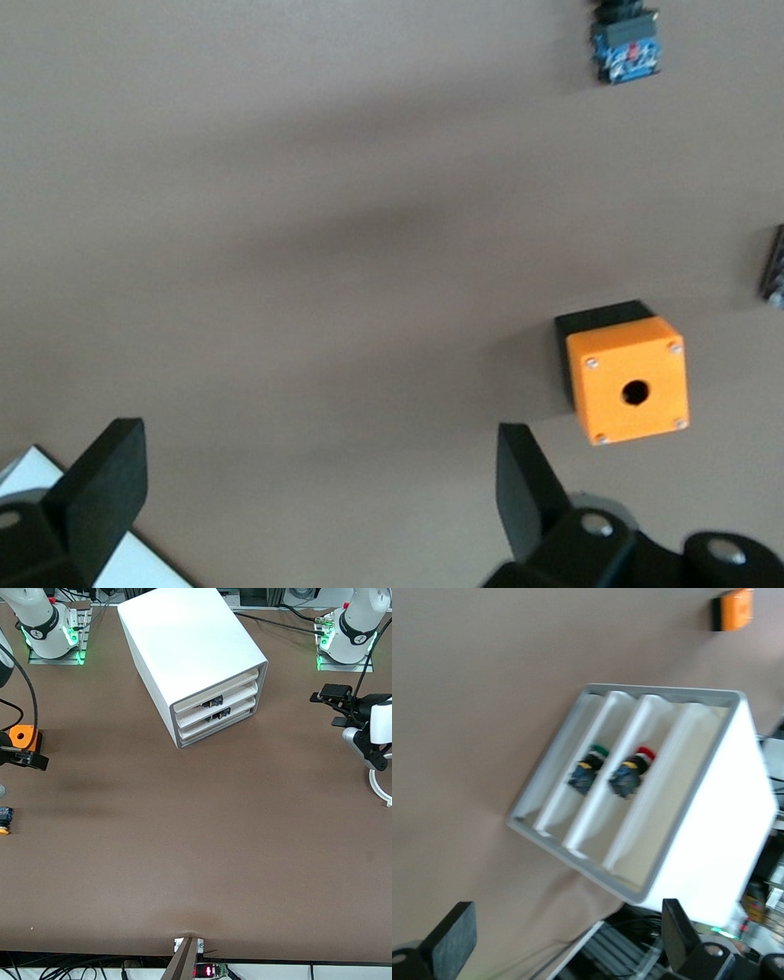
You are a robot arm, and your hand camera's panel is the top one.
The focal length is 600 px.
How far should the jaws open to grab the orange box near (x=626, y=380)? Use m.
It's about 0.079 m across.
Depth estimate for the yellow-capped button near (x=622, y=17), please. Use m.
It's 0.387 m away.
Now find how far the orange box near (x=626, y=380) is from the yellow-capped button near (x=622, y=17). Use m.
They're about 0.250 m apart.
